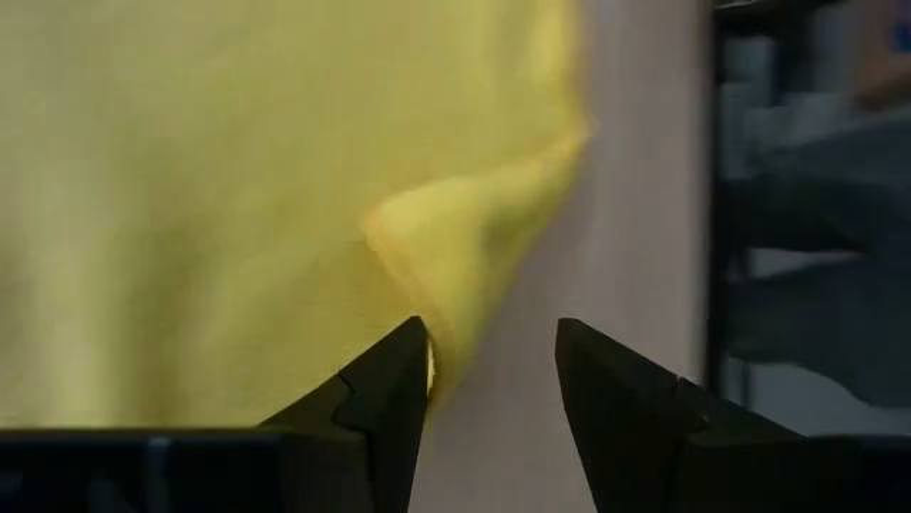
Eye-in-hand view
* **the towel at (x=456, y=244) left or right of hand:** Left
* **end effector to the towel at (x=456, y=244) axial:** 3.8 centimeters
